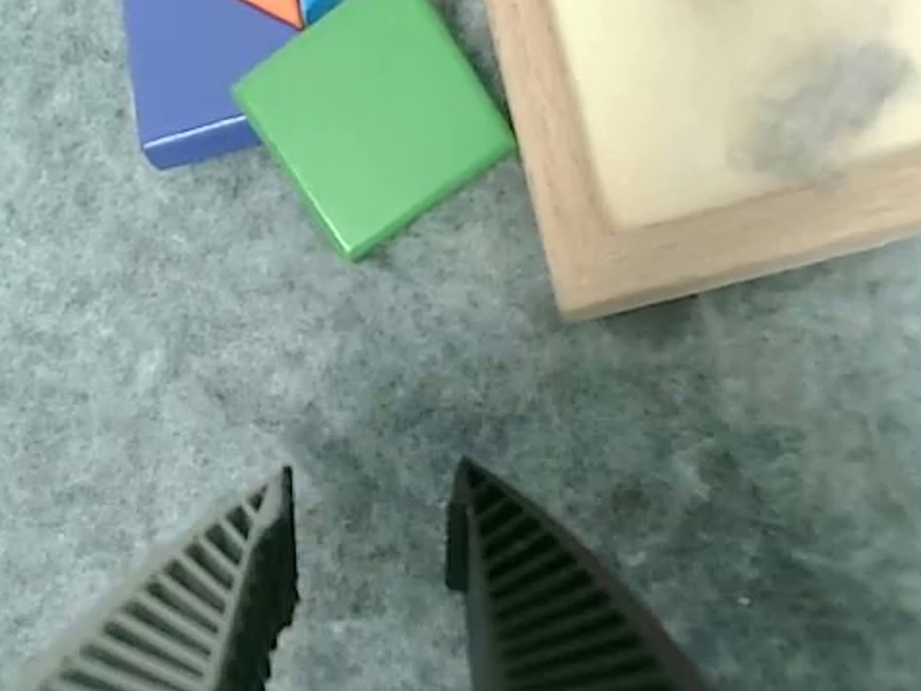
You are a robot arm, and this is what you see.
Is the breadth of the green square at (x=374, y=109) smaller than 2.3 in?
Yes
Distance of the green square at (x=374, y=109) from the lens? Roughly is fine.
14 cm
